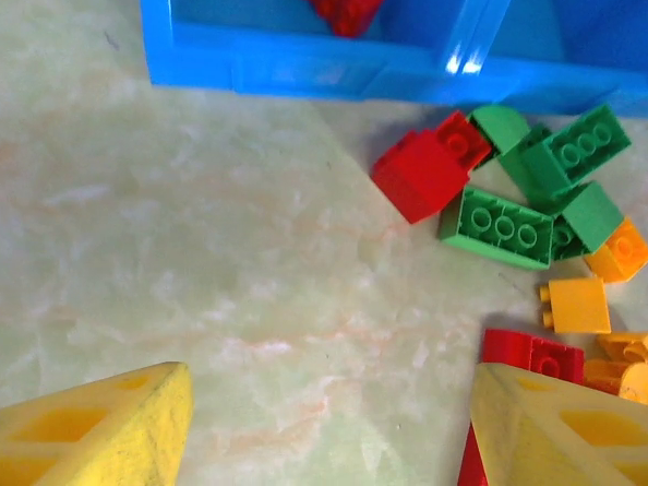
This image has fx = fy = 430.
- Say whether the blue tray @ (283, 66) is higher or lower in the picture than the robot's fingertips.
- In the picture, the blue tray @ (283, 66) appears higher than the robot's fingertips.
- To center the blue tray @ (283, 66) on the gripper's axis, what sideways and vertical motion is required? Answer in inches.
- You'd move 1.0 inches left and 1.5 inches up.
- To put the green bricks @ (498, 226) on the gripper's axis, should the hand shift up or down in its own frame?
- You'd move down.
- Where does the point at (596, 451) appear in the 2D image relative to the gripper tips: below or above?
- In the 2D image, the point at (596, 451) is below the gripper tips.
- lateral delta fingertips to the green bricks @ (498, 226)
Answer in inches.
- 3.9 inches right, approximately.
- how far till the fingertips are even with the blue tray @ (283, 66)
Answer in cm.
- About 14.7 centimeters along the axis.
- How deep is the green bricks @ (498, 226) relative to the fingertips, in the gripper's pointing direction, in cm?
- 15.8 centimeters.
